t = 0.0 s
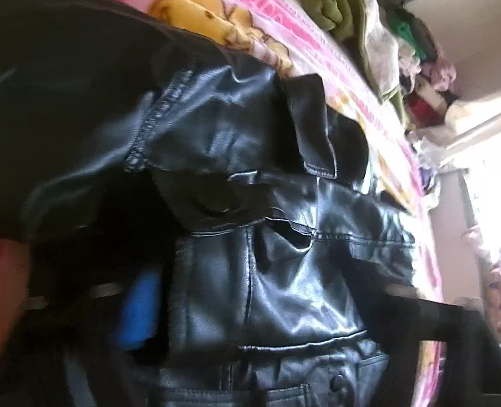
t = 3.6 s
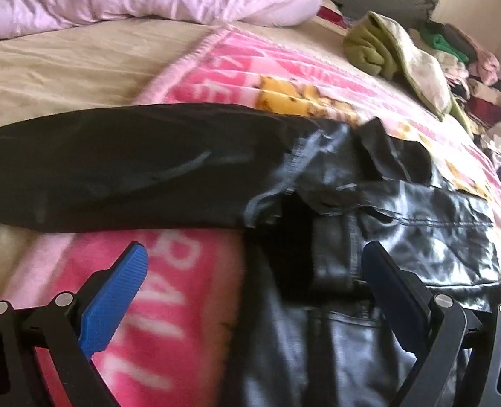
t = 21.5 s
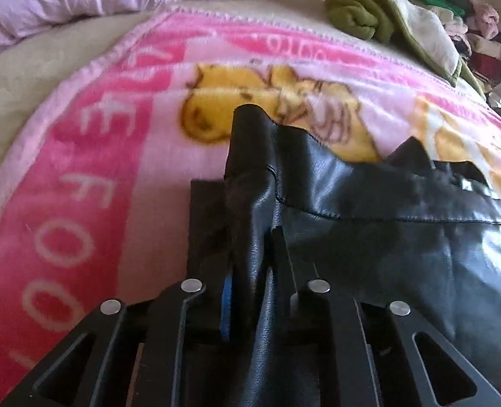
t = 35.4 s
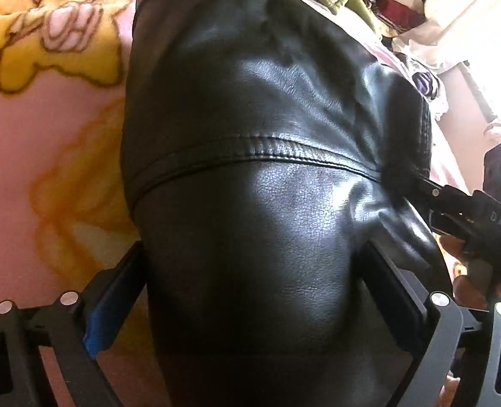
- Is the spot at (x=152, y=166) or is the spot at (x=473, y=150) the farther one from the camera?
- The spot at (x=473, y=150).
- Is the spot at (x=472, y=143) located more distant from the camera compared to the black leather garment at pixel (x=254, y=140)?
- Yes.
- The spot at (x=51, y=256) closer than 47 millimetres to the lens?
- No.
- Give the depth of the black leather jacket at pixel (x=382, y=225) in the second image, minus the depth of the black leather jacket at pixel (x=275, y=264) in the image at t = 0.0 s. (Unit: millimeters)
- 51 millimetres.
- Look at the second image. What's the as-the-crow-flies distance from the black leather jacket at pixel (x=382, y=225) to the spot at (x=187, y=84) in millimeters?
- 299 millimetres.
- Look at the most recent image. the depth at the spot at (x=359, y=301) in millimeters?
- 95 millimetres.
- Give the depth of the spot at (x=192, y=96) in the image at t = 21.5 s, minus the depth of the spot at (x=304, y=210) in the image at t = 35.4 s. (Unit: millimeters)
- 117 millimetres.
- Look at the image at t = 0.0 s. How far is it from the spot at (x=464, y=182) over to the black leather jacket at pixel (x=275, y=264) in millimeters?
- 2149 millimetres.
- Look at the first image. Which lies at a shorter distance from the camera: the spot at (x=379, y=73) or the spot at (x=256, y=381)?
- The spot at (x=256, y=381).
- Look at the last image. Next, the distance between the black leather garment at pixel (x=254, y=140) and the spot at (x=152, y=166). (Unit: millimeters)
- 39 millimetres.
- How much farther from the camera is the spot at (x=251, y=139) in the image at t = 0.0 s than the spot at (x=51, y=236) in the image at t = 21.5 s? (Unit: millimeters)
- 76 millimetres.
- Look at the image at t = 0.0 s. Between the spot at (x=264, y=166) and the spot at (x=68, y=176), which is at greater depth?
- The spot at (x=264, y=166).
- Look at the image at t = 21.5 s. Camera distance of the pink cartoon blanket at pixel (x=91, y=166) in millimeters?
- 165 millimetres.
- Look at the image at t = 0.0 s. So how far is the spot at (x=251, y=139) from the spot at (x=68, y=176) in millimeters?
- 142 millimetres.
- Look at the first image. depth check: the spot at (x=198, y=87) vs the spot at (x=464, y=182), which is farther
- The spot at (x=464, y=182).
